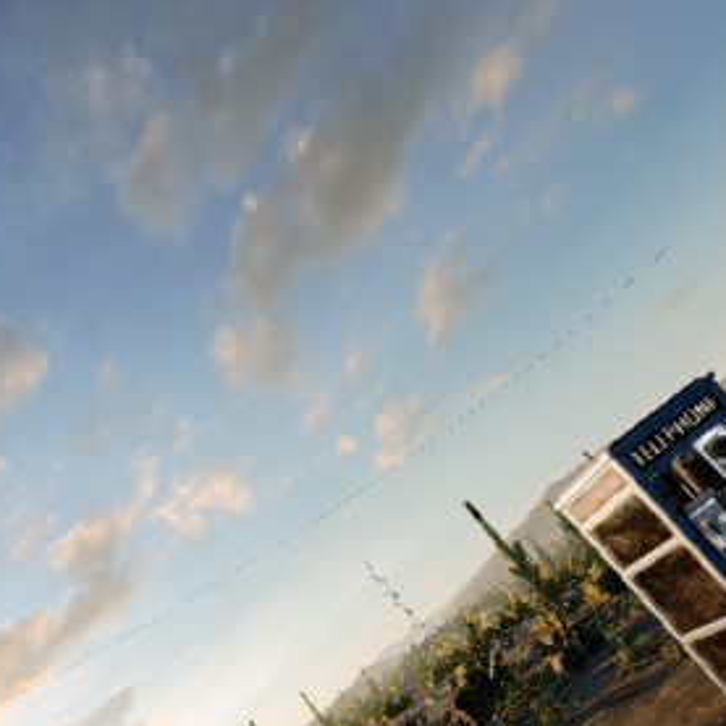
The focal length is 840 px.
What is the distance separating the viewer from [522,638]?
153ft

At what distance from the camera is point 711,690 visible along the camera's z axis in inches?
394

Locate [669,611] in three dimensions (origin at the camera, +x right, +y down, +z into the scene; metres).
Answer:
(2.17, 1.81, 5.77)

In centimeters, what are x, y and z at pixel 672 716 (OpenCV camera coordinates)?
(393, 456, 1013)

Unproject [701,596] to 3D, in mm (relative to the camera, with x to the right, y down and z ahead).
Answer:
(2220, 1577, 5384)

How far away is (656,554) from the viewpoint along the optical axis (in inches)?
218

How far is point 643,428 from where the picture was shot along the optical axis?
5.51 meters

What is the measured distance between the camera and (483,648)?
66.6m

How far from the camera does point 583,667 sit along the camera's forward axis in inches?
783

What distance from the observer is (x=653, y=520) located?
540 cm

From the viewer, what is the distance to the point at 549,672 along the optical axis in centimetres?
2122

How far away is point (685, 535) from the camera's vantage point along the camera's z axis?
5197mm
